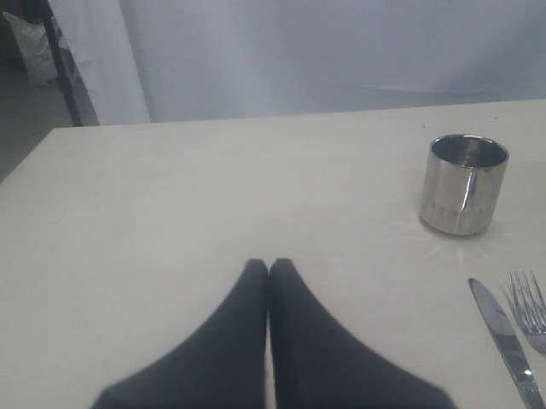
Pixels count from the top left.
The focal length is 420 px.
**How far do you reckon pixel x=374, y=221 is from the steel cup seen at x=463, y=183? (Unit: centimetres) Just the number.**
9.6

**Order the steel cup seen at x=463, y=183 and pixel x=322, y=164 by distance to the camera: which is closest?**
steel cup seen at x=463, y=183

**What's the range from the camera to pixel x=71, y=388? (Unit: centimetres) Just the number.**
30.7

**Find the distance between pixel x=23, y=174 and the camera. (Unit: centimetres) Just the number.**
57.6

**So how far away from us is pixel x=374, y=221 in this picture? (Unit: centimetres) Just the number.**
43.7

**Is the camera closer to pixel x=142, y=41 than to pixel x=439, y=151? (yes/no)**
No.

**Checking: how far is pixel x=322, y=164 from pixel x=142, y=41? (Unit: centimetres) Just the number.**
46.2

